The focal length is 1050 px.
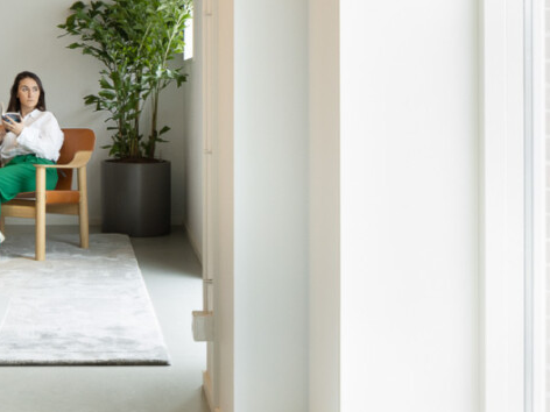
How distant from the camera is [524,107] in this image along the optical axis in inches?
96.4

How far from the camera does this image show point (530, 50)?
2.43 meters

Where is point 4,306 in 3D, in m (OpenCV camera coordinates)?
(-0.52, 0.20, 1.98)

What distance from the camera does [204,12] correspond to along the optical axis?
3.79 m

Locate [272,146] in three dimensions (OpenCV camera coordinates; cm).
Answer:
(-1, -17, 295)

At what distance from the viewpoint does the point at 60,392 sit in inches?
143

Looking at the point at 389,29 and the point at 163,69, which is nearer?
the point at 389,29

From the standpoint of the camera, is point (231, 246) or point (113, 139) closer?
point (231, 246)

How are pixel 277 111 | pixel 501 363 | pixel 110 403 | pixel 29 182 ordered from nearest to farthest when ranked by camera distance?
pixel 501 363 < pixel 277 111 < pixel 110 403 < pixel 29 182

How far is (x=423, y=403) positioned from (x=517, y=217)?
48 cm

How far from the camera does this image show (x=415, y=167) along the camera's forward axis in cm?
252

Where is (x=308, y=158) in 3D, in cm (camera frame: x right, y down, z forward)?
(9, -13, 296)

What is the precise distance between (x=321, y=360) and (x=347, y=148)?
0.63 metres

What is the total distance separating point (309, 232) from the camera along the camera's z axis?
9.72ft

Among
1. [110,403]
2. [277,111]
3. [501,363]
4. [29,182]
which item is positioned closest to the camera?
[501,363]

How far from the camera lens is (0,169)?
6.95 m

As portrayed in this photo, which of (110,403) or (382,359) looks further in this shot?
(110,403)

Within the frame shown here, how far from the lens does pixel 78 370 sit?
3964 millimetres

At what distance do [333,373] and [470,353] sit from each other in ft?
1.05

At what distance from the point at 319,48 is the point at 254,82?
244 millimetres

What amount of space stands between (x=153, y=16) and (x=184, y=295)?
2.68 m

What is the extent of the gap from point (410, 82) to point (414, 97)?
0.04 meters

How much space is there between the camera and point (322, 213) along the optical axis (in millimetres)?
2768
